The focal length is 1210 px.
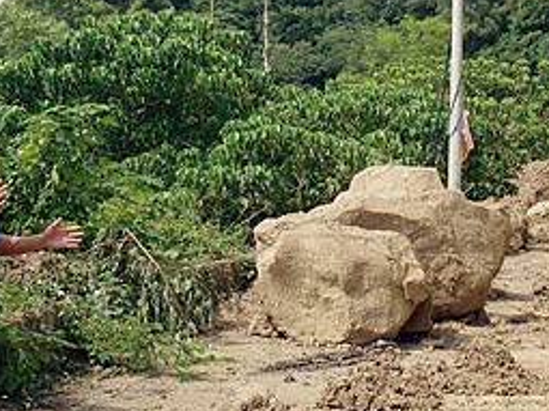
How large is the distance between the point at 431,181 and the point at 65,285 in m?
3.95

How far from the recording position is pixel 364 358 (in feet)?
33.5

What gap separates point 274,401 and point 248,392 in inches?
18.2

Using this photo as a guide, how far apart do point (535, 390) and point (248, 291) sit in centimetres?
385

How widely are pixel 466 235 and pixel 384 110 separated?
7.39 metres

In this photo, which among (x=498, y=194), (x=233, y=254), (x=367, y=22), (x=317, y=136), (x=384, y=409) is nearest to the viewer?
(x=384, y=409)

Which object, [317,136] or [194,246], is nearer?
[194,246]

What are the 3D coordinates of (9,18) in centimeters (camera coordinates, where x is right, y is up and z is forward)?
(-1025, 724, 4859)

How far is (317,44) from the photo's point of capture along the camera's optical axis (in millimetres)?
60658

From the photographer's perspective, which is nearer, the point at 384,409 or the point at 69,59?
the point at 384,409

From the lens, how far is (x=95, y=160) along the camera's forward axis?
12.4 m

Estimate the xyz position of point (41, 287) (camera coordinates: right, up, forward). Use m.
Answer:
(-1.89, -0.67, 10.00)

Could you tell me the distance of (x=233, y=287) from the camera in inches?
489

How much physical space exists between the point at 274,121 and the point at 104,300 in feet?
19.6

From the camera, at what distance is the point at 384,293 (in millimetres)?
10533

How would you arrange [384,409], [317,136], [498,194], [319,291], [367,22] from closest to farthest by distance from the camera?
[384,409] → [319,291] → [317,136] → [498,194] → [367,22]

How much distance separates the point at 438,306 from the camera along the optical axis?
11823 mm

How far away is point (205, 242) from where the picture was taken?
12376 mm

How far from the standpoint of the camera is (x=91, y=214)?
1093cm

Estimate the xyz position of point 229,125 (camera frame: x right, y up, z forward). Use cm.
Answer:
(-57, 102, 1576)

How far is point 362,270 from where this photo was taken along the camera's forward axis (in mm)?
10536

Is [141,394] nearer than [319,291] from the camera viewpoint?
Yes

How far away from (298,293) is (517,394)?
8.53ft
